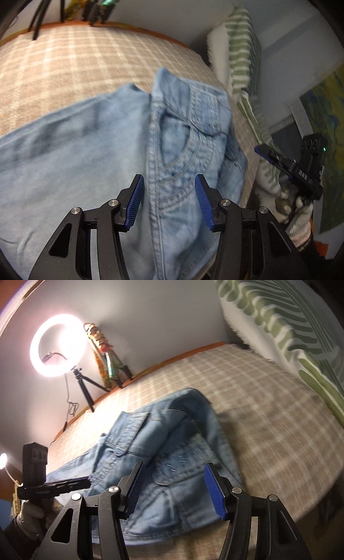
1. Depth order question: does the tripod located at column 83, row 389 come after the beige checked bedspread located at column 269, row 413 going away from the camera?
yes
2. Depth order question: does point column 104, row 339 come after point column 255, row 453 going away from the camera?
yes
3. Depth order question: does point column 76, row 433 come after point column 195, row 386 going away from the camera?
yes
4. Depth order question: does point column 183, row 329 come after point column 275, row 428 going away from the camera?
yes
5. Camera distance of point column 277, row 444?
approx. 14.3 centimetres
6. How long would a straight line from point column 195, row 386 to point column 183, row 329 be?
approx. 32.2 centimetres
